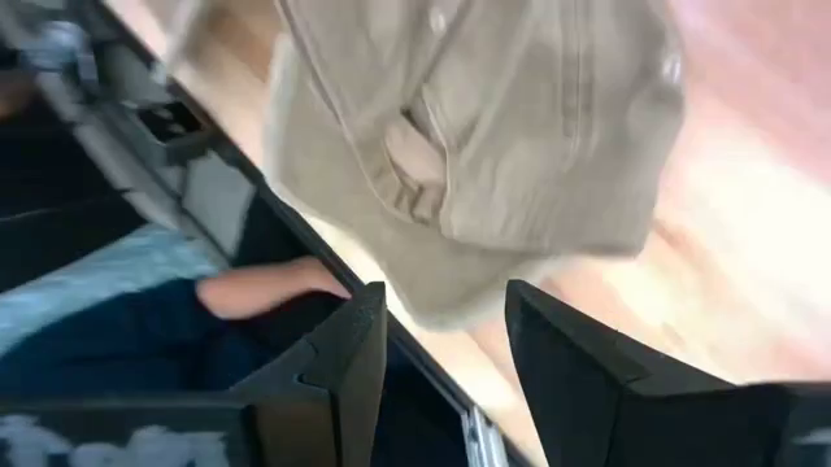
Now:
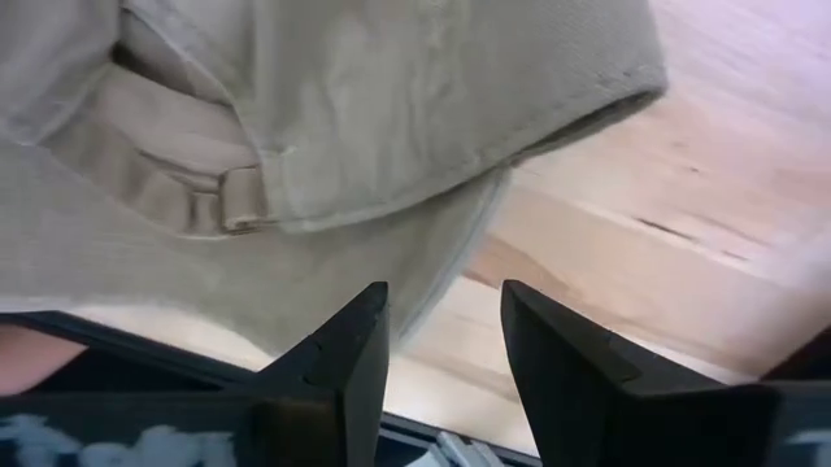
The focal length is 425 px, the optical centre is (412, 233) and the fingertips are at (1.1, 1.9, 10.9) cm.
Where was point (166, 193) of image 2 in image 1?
[391, 184]
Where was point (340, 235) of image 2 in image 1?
[469, 248]
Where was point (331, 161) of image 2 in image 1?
[482, 207]
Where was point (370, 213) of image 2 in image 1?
[489, 244]
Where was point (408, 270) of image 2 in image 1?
[492, 283]
